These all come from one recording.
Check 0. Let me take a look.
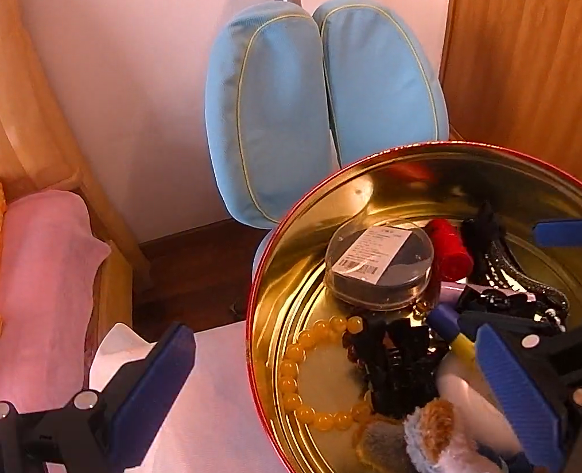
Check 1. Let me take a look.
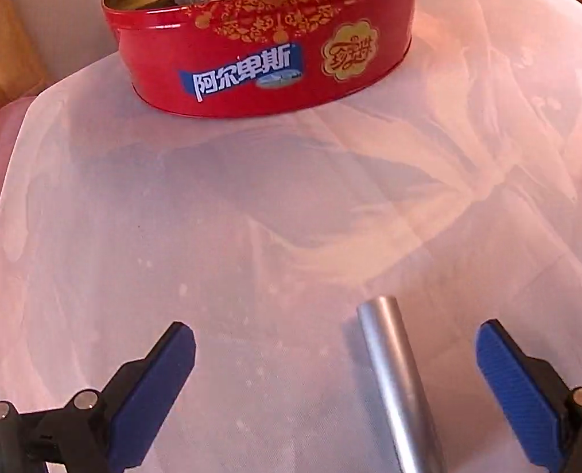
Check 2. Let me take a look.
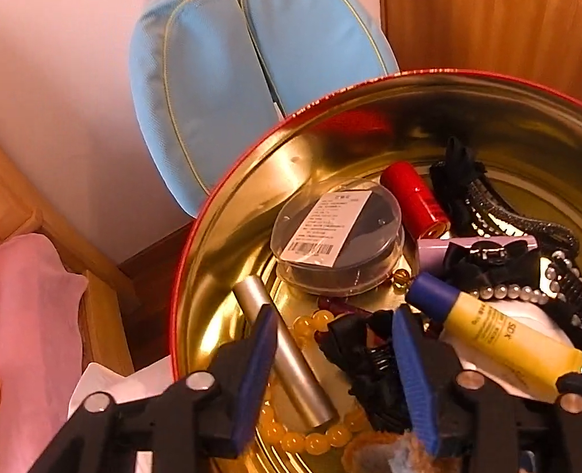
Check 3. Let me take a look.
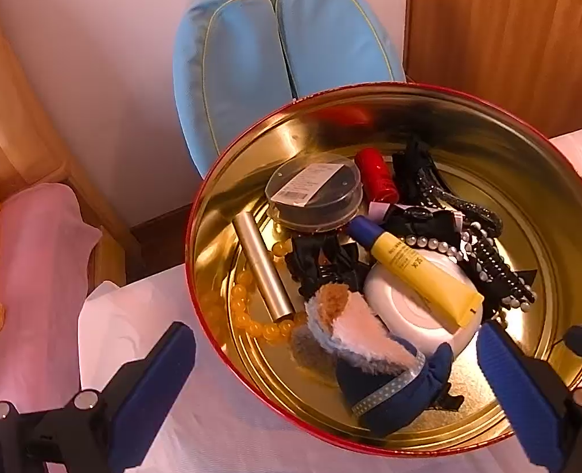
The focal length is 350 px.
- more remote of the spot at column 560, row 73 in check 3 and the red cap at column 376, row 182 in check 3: The spot at column 560, row 73 in check 3
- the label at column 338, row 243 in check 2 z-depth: 18.6 centimeters
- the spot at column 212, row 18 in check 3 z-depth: 47.4 centimeters
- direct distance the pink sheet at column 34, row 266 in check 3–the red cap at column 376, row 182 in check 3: 72.5 centimeters
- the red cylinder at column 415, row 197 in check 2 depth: 20.4 centimeters
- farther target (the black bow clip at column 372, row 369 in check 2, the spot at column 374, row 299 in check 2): The spot at column 374, row 299 in check 2
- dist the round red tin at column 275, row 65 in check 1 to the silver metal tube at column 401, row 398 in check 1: 18.3 centimeters
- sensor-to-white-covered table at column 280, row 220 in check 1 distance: 18.2 centimeters
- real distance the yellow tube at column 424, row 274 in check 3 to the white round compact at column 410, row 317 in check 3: 2.8 centimeters
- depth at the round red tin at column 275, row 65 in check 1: 18.9 centimeters
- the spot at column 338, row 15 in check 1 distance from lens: 17.0 centimeters
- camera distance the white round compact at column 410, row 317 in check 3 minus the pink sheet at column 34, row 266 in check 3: -41.1 centimeters
